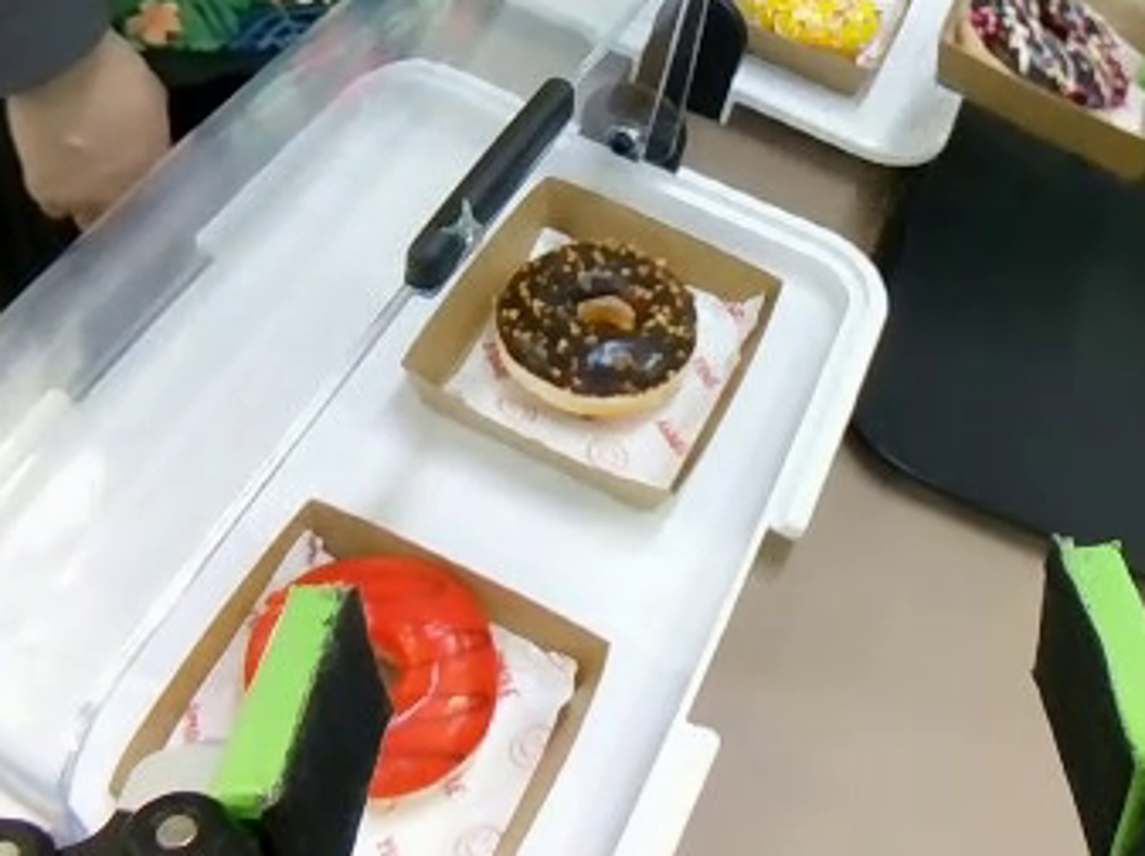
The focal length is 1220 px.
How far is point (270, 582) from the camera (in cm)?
44.1
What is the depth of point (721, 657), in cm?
48.9
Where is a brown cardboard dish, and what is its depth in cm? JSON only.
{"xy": [742, 283], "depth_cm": 60.2}
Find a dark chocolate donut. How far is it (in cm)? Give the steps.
Pixel: (596, 317)
Opposite edges: (497, 321), (694, 321)
Size in the image = 694 − 497 = 197 px
True size ≈ 9.1 cm
Distance = focal length × true size / size in the image = 1220 × 9.1 / 197 = 56.4 cm
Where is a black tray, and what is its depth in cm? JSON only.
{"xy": [1088, 368], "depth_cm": 64.4}
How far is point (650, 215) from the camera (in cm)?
60.4
